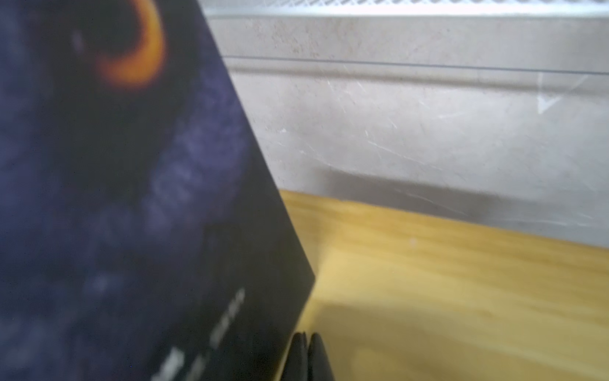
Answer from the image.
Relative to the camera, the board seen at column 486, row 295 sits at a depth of 10.4 cm.
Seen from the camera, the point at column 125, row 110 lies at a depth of 4.7 cm.
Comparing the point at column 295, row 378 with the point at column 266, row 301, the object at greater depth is the point at column 266, row 301.
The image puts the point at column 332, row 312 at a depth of 10.5 cm.
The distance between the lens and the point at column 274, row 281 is 8.9 cm.
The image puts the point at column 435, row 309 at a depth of 10.2 cm.
